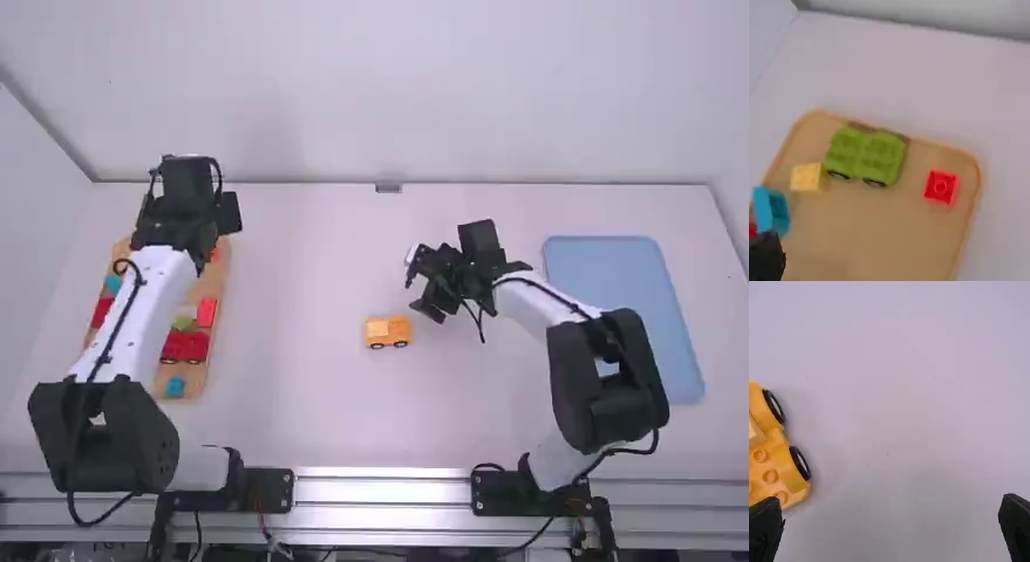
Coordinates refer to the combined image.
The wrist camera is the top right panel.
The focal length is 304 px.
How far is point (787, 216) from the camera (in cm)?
37.7
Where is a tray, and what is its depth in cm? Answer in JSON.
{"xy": [884, 234], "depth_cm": 34.0}
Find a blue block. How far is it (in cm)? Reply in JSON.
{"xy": [771, 210], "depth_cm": 35.4}
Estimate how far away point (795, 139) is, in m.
0.424
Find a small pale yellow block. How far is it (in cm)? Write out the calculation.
Pixel: (807, 177)
Edges: (805, 164), (805, 192)
Apparent size = 192 - 164 = 28 px
Real size ≈ 3.5 cm
Distance = focal length * real size / apparent size = 304 * 3.5 / 28 = 38.0 cm
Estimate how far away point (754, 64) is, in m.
0.475
